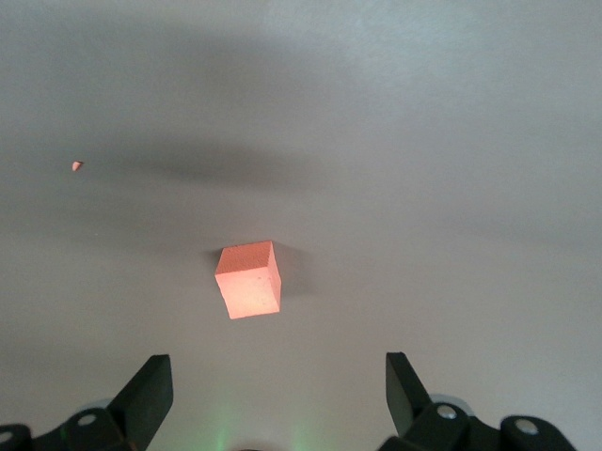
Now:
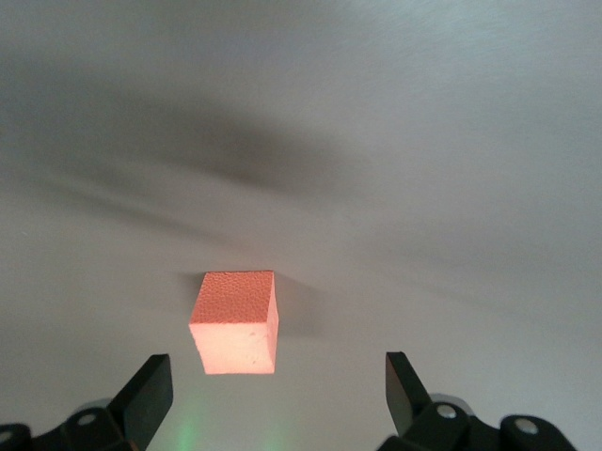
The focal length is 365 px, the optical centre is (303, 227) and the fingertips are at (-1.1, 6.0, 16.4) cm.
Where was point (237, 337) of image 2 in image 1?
[249, 282]
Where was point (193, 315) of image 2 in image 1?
[217, 270]
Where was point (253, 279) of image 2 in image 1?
[257, 246]
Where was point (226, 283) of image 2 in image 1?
[238, 251]
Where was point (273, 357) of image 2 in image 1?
[277, 299]
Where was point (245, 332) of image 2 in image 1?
[254, 277]
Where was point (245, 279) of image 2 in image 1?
[252, 247]
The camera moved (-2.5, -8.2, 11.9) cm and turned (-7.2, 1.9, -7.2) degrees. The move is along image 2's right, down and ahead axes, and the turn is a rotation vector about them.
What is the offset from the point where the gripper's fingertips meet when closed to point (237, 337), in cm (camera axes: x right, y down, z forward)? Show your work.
Same point in image 1: (249, 282)
Lens distortion: small
Corrected for the turn = (249, 282) rotated by (7.2, -1.9, 7.2) degrees = (234, 228)
Disparity in y = 228 - 337 = -109 px
Pixels from centre = 228 - 227 = 1 px
Depth = (focal length * move down - pixels from centre * move ahead) / disparity = (365 * (-8.2) - 1 * 11.9) / (-109) = (-2993 - 11.9) / (-109) = -3004.9 / (-109) = 27.6 cm
Right of the camera = (x - centre x) * depth / focal length = (237 - 303) * 27.6 / 365 = -5.0 cm
Down from the camera = (y - centre y) * depth / focal length = (337 - 227) * 27.6 / 365 = 8.3 cm
Offset = (right, down, depth) - fingertips = (-5.0, 8.3, 27.6) - (-1.1, 6.0, 16.4) = (-3.9, 2.3, 11.2) cm
If I closed now, would that point be between the fingertips? no
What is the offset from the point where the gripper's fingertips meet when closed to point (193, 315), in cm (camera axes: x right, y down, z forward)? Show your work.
Same point in image 1: (217, 270)
Lens distortion: small
Corrected for the turn = (217, 270) rotated by (7.2, -1.9, 7.2) degrees = (203, 212)
Disparity in y = 212 - 315 = -103 px
Pixels from centre = 212 - 227 = -15 px
Depth = (focal length * move down - pixels from centre * move ahead) / disparity = (365 * (-8.2) - (-15) * 11.9) / (-103) = (-2993 - (-178.5)) / (-103) = -2814.5 / (-103) = 27.3 cm
Right of the camera = (x - centre x) * depth / focal length = (193 - 303) * 27.3 / 365 = -8.2 cm
Down from the camera = (y - centre y) * depth / focal length = (315 - 227) * 27.3 / 365 = 6.6 cm
Offset = (right, down, depth) - fingertips = (-8.2, 6.6, 27.3) - (-1.1, 6.0, 16.4) = (-7.1, 0.6, 10.9) cm
If I closed now, would that point be between the fingertips? no
